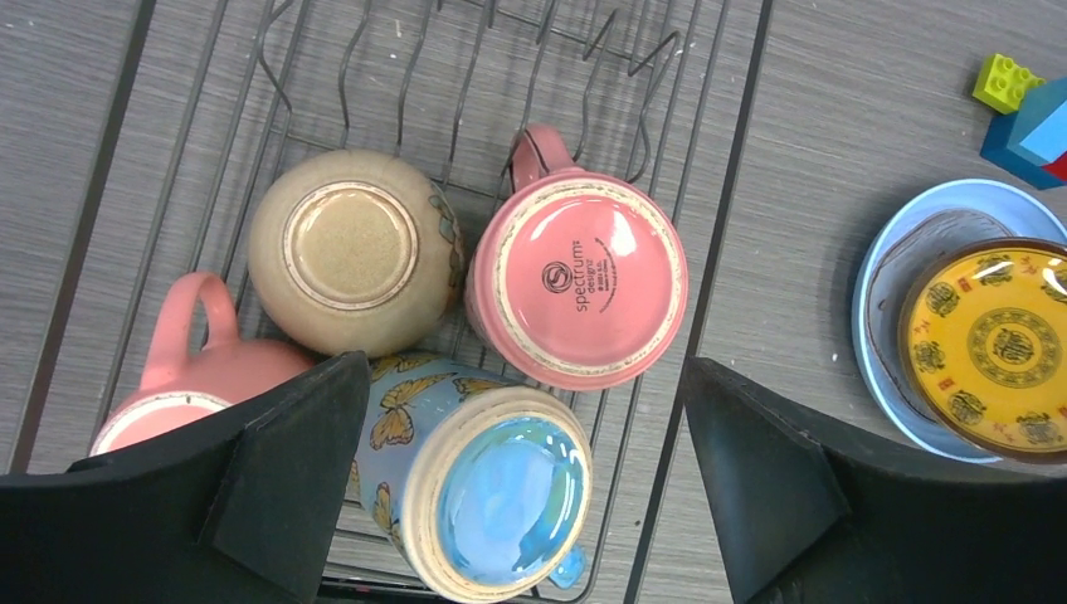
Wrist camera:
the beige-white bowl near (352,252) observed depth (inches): 9.6
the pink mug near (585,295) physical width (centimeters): 8.5
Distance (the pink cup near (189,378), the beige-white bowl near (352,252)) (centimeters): 8.1
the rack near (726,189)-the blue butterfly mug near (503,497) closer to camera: blue butterfly mug
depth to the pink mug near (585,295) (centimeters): 21.1
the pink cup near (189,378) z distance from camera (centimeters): 19.8
